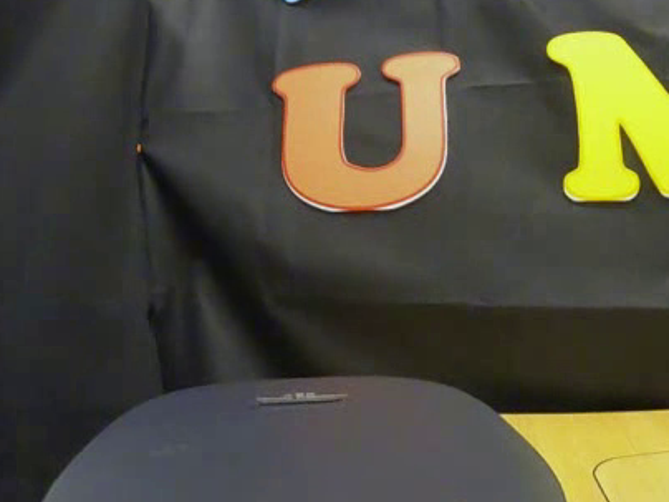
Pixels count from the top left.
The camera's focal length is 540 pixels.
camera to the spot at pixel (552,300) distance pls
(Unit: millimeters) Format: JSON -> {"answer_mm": 653}
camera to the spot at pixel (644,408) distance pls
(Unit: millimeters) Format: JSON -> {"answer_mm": 637}
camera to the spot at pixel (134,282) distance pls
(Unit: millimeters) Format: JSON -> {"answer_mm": 877}
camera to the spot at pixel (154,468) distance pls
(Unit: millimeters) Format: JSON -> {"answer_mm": 177}
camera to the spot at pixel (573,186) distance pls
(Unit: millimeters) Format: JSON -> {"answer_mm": 653}
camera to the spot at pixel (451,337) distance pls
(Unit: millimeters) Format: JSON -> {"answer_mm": 705}
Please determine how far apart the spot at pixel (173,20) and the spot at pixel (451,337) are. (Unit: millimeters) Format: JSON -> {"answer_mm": 833}
